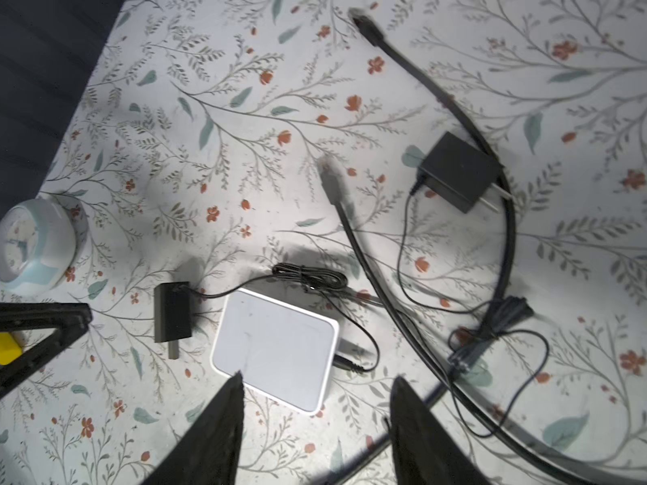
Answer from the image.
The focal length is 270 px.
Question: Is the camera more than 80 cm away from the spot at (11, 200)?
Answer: No

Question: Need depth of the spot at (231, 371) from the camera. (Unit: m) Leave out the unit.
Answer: 0.230

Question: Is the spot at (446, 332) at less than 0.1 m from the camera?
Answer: No

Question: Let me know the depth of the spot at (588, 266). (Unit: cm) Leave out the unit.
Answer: 19.3

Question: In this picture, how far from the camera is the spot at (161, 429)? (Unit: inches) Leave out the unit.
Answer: 10.3

